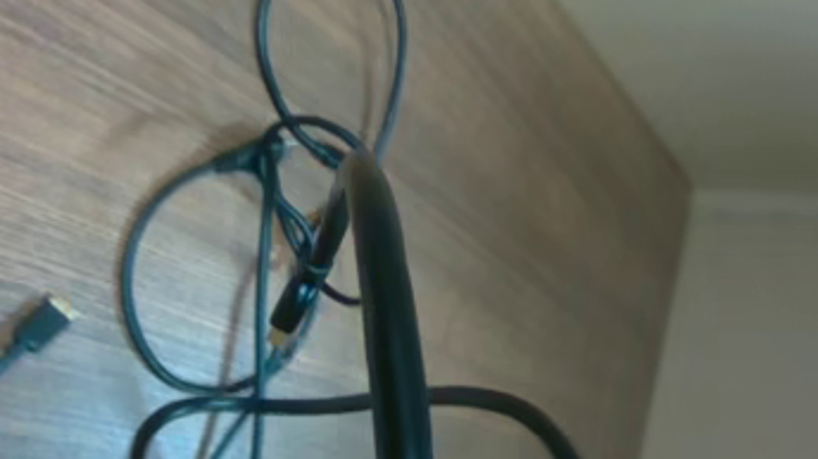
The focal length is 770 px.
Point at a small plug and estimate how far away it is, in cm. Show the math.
Location: (51, 315)
Opposite edges: (19, 346), (64, 301)
Size in pixels = sqrt((64 - 19)**2 + (346 - 301)**2) = 64 px
Real size ~ 2.8 cm
Depth = focal length * real size / size in pixels = 770 * 2.8 / 64 = 33.7 cm
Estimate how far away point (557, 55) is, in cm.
71.7
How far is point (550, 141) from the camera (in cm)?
72.3
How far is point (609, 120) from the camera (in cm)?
81.4
